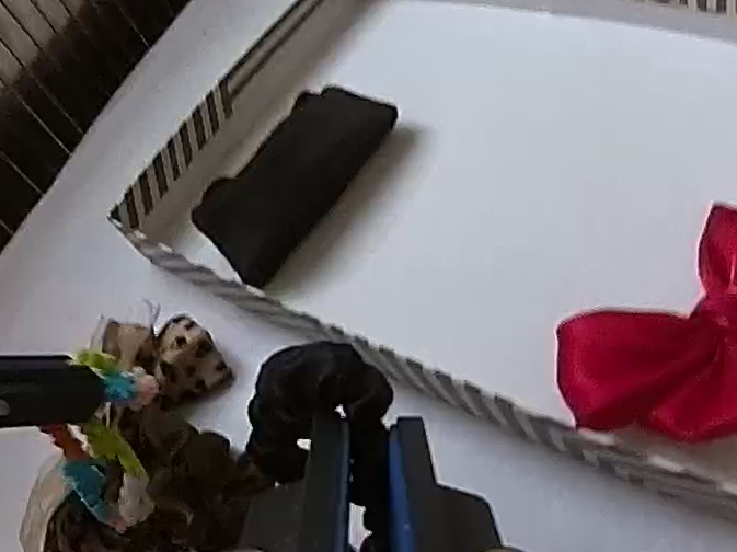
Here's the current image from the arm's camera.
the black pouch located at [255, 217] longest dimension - 10.0 centimeters
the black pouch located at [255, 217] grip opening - 4.3 centimeters
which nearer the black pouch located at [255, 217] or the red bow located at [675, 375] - The red bow
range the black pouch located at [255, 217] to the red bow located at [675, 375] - 18.4 centimeters
